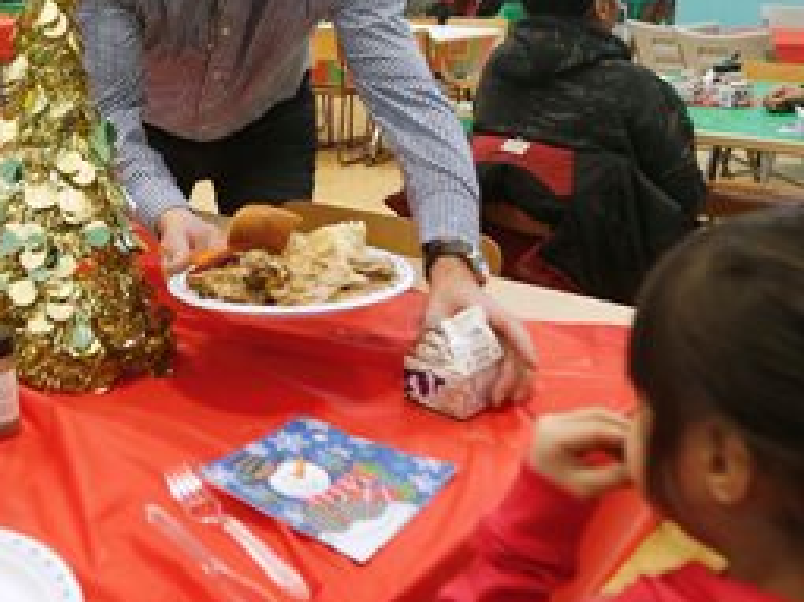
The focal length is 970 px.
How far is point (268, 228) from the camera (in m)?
1.399
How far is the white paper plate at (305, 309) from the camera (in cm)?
121.5
